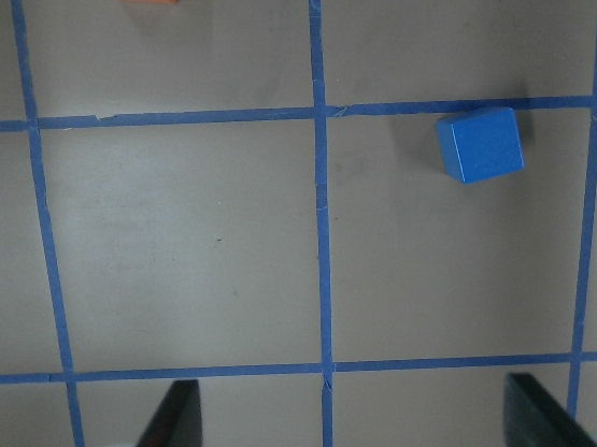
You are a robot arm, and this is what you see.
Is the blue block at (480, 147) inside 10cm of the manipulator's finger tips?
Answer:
No
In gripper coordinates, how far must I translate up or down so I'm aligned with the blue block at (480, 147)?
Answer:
Up by 7.8cm
